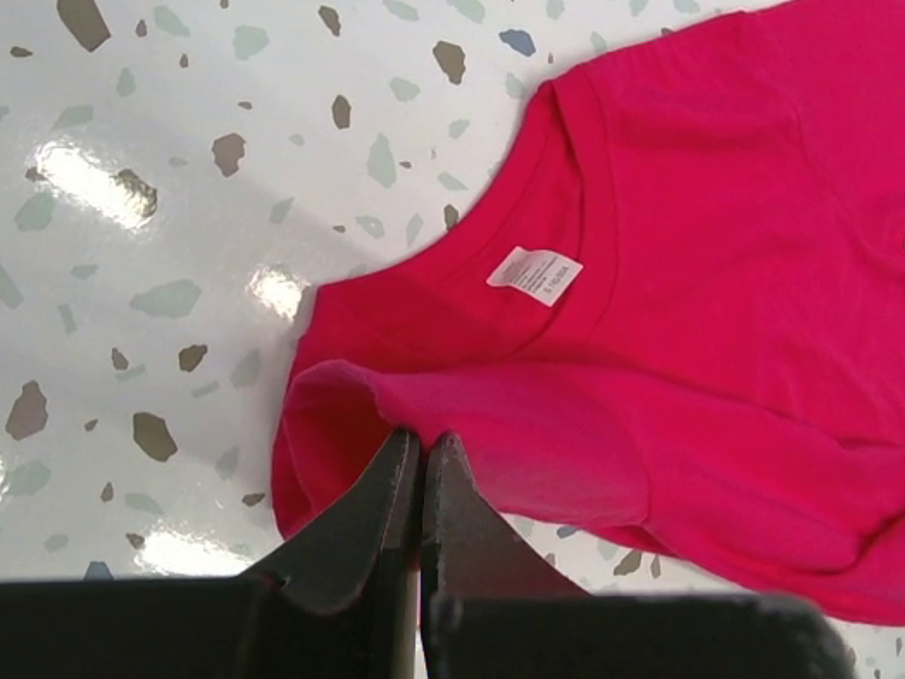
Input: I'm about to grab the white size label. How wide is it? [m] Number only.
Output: 0.020
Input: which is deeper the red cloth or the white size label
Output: red cloth
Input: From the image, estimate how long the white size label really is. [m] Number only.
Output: 0.033
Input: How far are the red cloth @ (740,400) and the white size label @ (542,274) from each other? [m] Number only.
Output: 0.148
